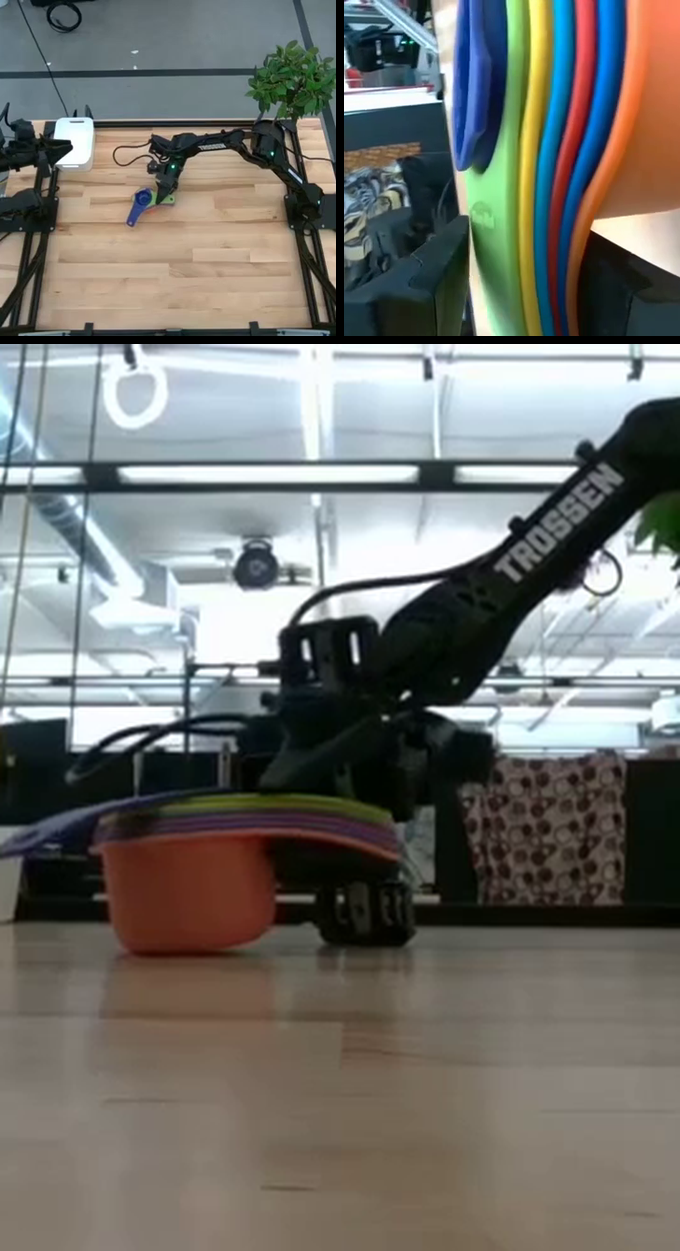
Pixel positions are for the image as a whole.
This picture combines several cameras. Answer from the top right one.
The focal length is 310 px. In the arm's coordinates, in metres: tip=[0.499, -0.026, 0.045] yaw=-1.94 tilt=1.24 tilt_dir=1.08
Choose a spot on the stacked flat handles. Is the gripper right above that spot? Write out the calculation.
Stacked flat handles: pixel (539, 238)
Where the gripper would land: (623, 209)
Error right in the picture ≈ 0.035 m, ignoring height (the point only appears left of the landing spot because of the viewpoint)
Error up in the picture ≈ 0.012 m, ignoring height (the point only appears below the landing spot because of the viewpoint)
Picture right, in the arm's axes = (cos(yaw), sin(yaw)) = (cos(-1.94), sin(-1.94)) = (-0.361, -0.933)
Picture up, in the arm's axes = (-sin(yaw), cos(yaw)) = (0.933, -0.361)
Move = error right · picture right + error up · picture up = 0.035 · (-0.361, -0.933) + 0.012 · (0.933, -0.361) = (-0.001, -0.037) m
Goal = tip + move = (0.499, -0.026) + (-0.001, -0.037) = (0.498, -0.063) m
Length of the move = √((-0.001)² + (-0.037)²) = 0.037 m
Lined up (within 0.02 m)? 0.037 ≥ 0.02, so no
